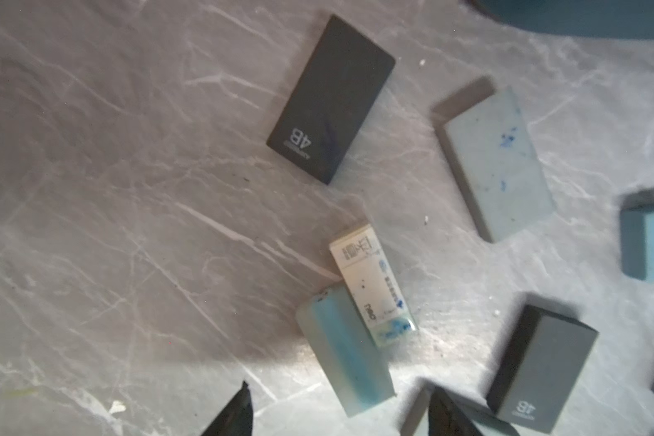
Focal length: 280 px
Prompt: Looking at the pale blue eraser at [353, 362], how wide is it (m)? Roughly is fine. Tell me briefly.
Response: 0.02m or so.

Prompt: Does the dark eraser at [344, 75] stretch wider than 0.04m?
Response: No

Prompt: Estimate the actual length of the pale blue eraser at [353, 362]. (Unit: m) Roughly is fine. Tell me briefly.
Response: Around 0.05m long.

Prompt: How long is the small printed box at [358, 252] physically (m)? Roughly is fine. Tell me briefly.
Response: Looks like 0.04m.

